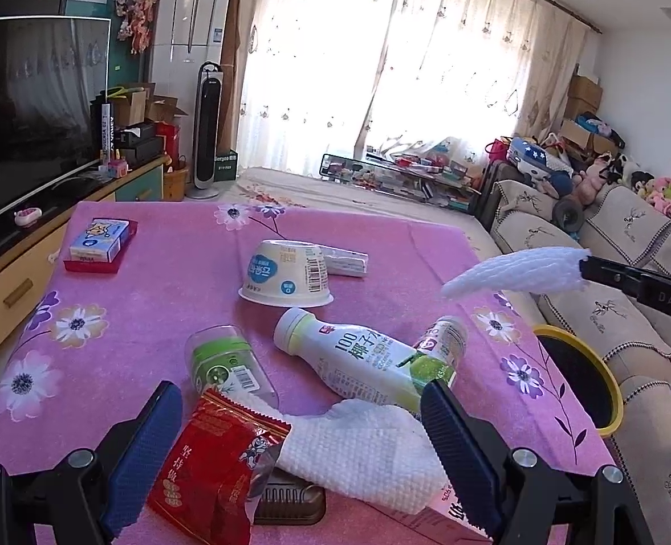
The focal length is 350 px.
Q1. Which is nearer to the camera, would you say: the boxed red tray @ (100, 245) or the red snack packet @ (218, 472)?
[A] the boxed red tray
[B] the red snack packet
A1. B

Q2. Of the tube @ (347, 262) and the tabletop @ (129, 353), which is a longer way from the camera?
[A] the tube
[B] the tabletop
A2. A

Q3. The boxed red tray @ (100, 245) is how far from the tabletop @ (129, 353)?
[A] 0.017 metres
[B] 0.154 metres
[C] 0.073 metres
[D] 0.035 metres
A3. B

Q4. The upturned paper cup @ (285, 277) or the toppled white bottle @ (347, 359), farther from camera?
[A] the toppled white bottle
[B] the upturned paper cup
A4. B

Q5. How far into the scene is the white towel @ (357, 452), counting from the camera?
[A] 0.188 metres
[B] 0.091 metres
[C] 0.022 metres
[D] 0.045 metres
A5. A

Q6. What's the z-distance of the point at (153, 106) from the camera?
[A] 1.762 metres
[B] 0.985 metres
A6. A

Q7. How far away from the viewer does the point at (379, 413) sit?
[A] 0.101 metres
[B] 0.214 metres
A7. B

